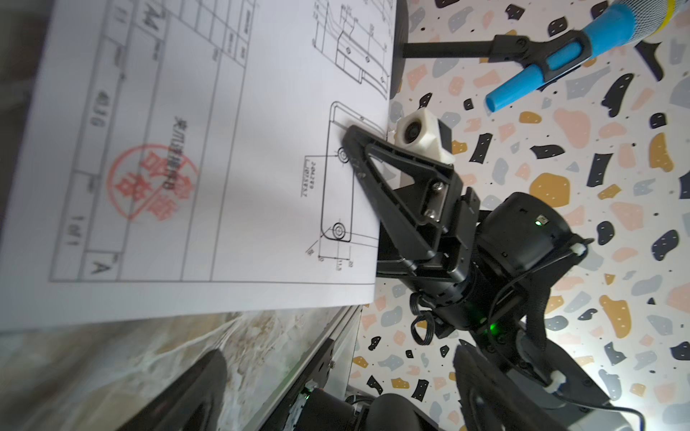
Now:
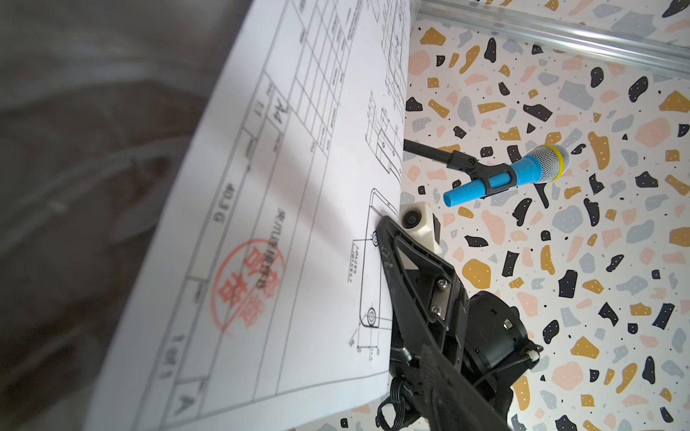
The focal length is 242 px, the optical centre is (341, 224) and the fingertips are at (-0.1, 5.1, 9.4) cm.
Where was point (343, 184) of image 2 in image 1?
[279, 96]
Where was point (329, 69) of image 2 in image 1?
out of view
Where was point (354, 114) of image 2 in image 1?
[288, 16]
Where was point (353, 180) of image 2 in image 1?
[296, 92]
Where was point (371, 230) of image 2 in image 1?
[335, 146]
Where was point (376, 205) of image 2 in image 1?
[340, 119]
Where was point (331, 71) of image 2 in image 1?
out of view
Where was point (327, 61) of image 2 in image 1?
out of view
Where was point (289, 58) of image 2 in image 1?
out of view
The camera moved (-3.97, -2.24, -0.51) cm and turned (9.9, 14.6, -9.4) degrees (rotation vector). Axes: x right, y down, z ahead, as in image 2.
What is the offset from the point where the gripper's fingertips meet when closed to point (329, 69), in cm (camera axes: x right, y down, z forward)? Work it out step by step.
In image 1: out of view, so can't triangulate
Estimated depth ≈ 10.0 cm
Right of the camera ≈ -0.5 cm
Down from the camera ≈ -6.0 cm
Offset = (right, down, depth) - fingertips = (-0.5, -6.0, 10.0) - (-0.1, 5.1, 9.4) = (-0.4, -11.1, 0.6) cm
If I closed now, would that point be between the fingertips? no
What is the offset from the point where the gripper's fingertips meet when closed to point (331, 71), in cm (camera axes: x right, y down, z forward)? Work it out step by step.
In image 1: out of view, so can't triangulate
Estimated depth ≈ 10.2 cm
Right of the camera ≈ -0.4 cm
Down from the camera ≈ -6.1 cm
Offset = (right, down, depth) - fingertips = (-0.4, -6.1, 10.2) - (-0.1, 5.1, 9.4) = (-0.3, -11.2, 0.8) cm
If I closed now, would that point be between the fingertips? no
